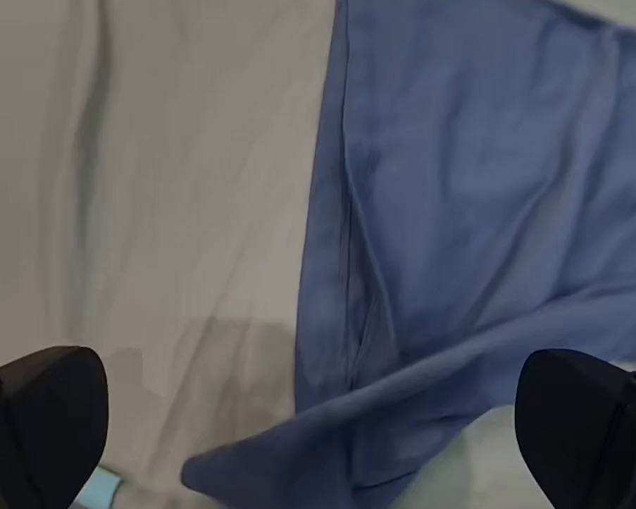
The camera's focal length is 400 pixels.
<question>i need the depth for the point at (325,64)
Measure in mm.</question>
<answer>Estimated at 228 mm.</answer>
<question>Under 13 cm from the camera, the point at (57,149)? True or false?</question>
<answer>False.</answer>
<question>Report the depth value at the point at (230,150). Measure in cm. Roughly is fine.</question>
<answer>The depth is 19 cm.</answer>
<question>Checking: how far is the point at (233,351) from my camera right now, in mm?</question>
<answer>It's roughly 155 mm from the lens.</answer>
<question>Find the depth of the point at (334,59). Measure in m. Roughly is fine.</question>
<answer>Its depth is about 0.23 m.</answer>
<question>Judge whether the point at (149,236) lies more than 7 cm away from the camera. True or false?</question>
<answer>True.</answer>
